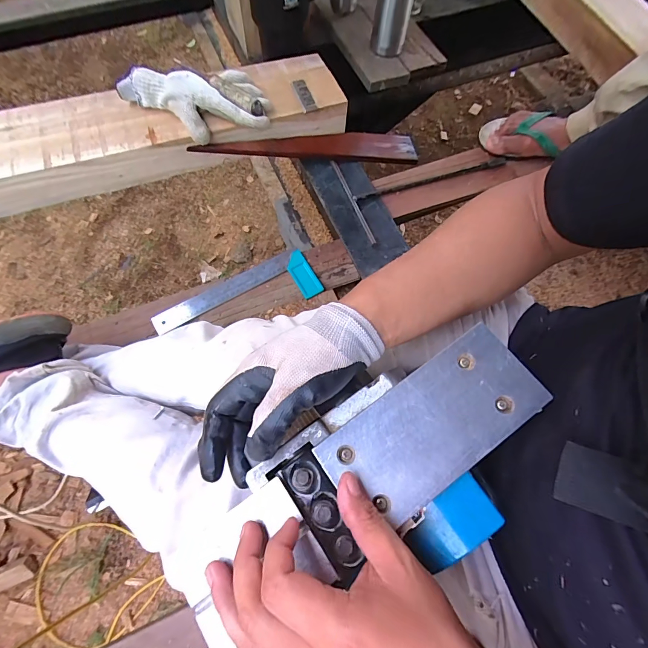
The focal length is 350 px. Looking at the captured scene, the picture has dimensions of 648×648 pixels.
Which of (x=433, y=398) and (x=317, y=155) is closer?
(x=433, y=398)

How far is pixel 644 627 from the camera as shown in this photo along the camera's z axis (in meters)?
0.197

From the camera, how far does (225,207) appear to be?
173.8 centimetres

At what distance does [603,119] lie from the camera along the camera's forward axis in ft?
1.944

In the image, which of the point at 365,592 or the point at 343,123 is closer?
the point at 365,592

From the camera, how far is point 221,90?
0.563 m

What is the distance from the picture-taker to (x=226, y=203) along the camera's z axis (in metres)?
1.743

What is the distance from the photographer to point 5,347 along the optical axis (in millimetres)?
460

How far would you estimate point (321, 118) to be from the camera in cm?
62.5

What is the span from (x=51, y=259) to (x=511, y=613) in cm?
196.1

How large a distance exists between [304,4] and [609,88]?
553mm

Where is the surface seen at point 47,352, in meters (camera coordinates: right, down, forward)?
(-0.394, 0.040, 0.500)

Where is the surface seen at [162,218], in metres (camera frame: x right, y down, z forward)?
(-0.795, -0.519, 1.725)

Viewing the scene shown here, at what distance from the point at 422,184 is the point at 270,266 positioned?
0.322 meters

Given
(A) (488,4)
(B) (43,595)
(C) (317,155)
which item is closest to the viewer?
(C) (317,155)

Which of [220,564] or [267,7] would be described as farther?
[267,7]

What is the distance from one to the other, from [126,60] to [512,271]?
264.1 centimetres

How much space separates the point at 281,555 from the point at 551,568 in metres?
0.187

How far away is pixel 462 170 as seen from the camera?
655 mm

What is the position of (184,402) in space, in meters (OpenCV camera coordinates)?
(-0.179, 0.101, 0.451)

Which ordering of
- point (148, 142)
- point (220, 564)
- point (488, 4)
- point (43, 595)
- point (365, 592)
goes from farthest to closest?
point (43, 595) → point (488, 4) → point (148, 142) → point (220, 564) → point (365, 592)

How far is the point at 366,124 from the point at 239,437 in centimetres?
111.8

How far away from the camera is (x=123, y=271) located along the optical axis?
1591mm
